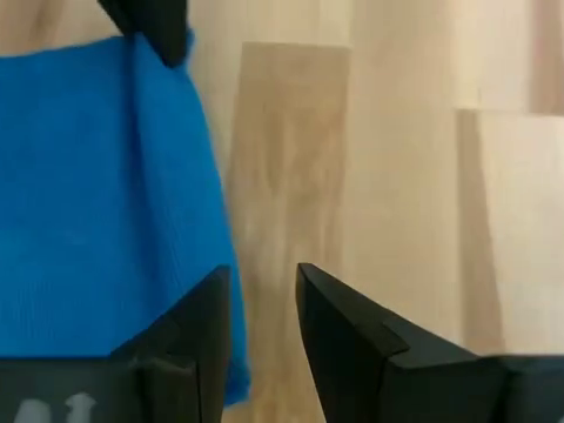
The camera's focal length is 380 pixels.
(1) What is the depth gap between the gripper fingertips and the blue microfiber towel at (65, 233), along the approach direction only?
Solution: around 3.8 cm
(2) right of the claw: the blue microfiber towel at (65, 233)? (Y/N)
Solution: N
